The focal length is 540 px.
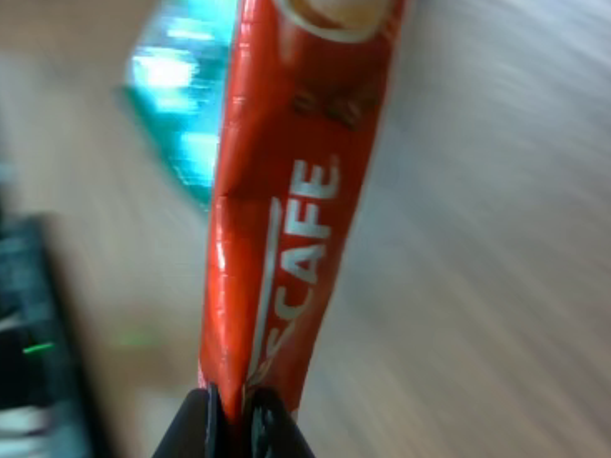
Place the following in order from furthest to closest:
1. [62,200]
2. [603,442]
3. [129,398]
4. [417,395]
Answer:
[62,200] > [129,398] > [417,395] > [603,442]

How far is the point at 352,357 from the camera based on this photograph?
234mm

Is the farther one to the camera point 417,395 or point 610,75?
point 417,395

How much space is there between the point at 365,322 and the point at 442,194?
6.2 cm

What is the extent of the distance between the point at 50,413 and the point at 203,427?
36.5 centimetres

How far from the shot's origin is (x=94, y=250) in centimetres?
41.0

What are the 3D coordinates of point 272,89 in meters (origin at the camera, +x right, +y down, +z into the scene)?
(-0.005, -0.020, 0.078)

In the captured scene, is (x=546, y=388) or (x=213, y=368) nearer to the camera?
(x=213, y=368)

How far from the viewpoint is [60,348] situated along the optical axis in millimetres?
397

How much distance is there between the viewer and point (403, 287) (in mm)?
219

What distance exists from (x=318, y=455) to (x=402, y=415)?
5.1 centimetres

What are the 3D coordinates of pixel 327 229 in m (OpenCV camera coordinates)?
(0.003, 0.000, 0.085)

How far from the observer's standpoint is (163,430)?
0.333m

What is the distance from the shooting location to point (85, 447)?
1.186 feet

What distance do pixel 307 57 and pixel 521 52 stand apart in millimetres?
138

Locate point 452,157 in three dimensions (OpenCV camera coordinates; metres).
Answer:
(0.053, -0.026, 0.206)

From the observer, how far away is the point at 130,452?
1.174 ft

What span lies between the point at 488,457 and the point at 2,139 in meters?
0.603

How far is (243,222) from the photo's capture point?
81mm

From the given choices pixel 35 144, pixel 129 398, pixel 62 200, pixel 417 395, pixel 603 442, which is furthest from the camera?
pixel 35 144

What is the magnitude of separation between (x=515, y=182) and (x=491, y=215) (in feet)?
0.045

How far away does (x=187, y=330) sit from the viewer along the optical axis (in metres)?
0.319
